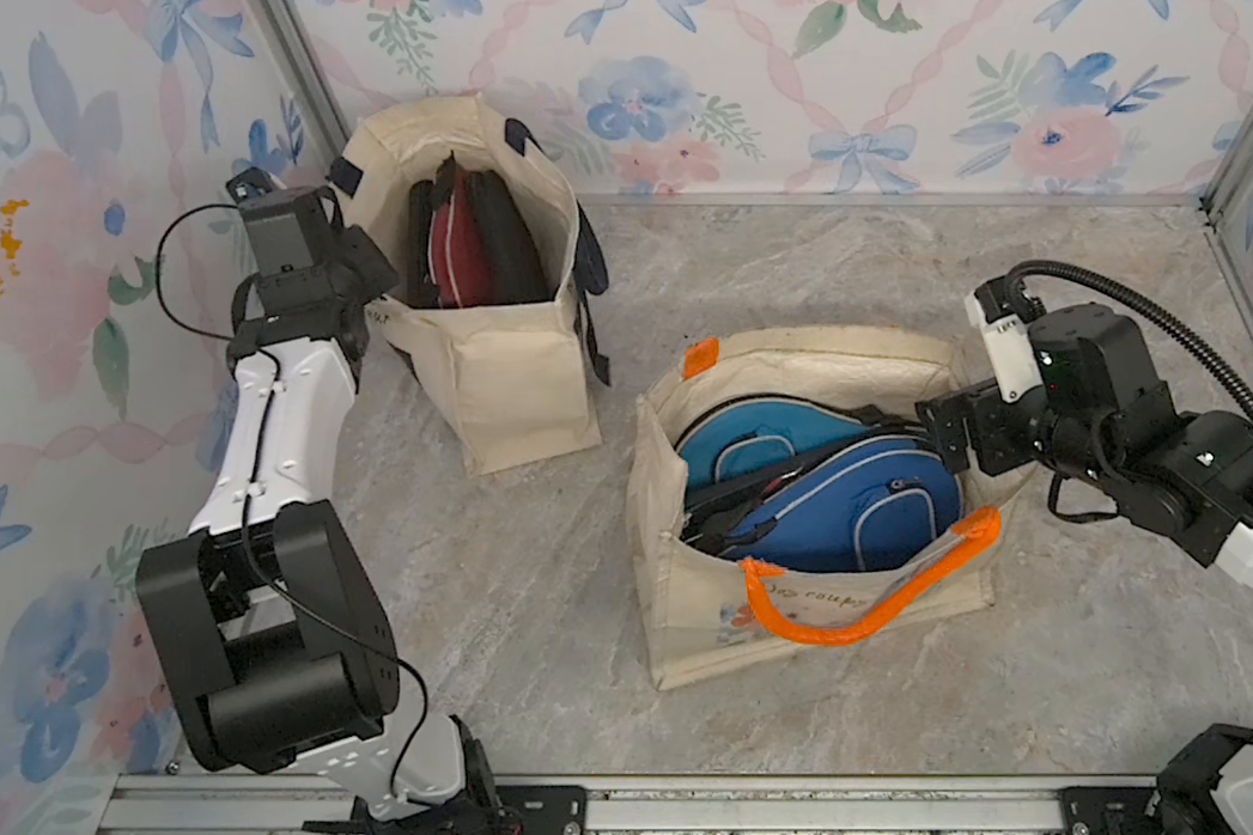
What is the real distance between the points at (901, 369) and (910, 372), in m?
0.008
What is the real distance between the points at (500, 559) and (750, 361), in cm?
33.8
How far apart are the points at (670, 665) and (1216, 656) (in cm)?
52.1
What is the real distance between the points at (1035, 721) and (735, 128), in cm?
76.4
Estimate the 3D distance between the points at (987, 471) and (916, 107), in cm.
59.5
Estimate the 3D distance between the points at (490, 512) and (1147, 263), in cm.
87.3
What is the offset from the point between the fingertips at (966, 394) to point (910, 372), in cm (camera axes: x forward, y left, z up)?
3.2, 4.3, 1.6
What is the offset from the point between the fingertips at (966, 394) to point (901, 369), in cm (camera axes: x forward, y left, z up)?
3.4, 5.1, 1.9
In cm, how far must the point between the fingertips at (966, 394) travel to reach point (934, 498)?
9.7
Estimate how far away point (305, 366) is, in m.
0.582
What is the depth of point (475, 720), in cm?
81.9
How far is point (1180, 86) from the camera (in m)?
1.127
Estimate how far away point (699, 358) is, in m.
0.794
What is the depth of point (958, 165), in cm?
122.6
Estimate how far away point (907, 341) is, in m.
0.816
